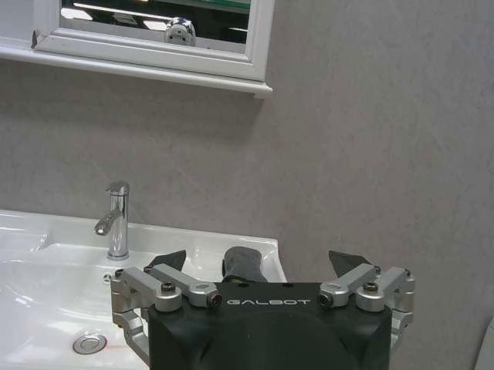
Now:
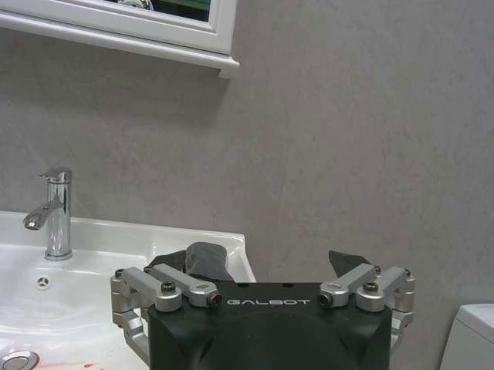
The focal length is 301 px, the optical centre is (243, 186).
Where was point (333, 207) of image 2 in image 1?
[362, 215]
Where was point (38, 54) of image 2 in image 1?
[102, 85]
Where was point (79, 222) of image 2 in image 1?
[135, 227]
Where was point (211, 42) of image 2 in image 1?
[247, 72]
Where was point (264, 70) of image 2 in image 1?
[295, 90]
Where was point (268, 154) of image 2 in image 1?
[299, 166]
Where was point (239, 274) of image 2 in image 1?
[272, 276]
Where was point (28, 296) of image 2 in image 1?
[96, 289]
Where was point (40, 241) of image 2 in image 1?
[104, 243]
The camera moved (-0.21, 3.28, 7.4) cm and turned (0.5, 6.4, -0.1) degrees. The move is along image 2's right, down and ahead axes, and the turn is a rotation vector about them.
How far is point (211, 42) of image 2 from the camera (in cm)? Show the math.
Match in image 1: (247, 72)
Lens distortion: small
Corrected for the turn = (247, 72) rotated by (-0.5, -6.4, 0.1) degrees = (214, 74)
Parallax in y = 74 - 42 = 32 px
Pixels from centre = 74 - 186 = -112 px
Depth = (focal length × move down - pixels from centre × move ahead) / parallax = (301 × 3.28 - (-112) × 7.4) / 32 = (987.28 - (-828.8)) / 32 = 1816.08 / 32 = 56.8 cm
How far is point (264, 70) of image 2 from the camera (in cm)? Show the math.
Match in image 1: (295, 90)
Lens distortion: small
Corrected for the turn = (295, 90) rotated by (-0.5, -6.4, 0.1) degrees = (261, 94)
Parallax in y = 94 - 70 = 24 px
Pixels from centre = 94 - 186 = -92 px
Depth = (focal length × move down - pixels from centre × move ahead) / parallax = (301 × 3.28 - (-92) × 7.4) / 24 = (987.28 - (-680.8)) / 24 = 1668.08 / 24 = 69.5 cm
